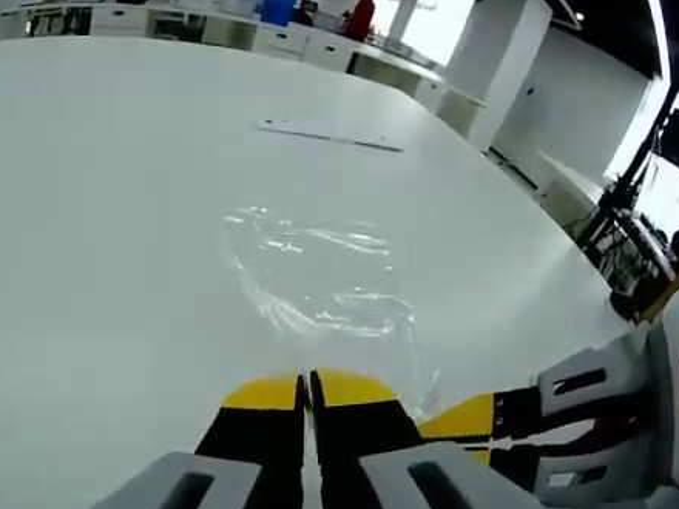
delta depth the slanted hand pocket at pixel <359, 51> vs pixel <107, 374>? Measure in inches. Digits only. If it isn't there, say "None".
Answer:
None
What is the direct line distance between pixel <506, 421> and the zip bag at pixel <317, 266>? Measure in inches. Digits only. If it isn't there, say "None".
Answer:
8
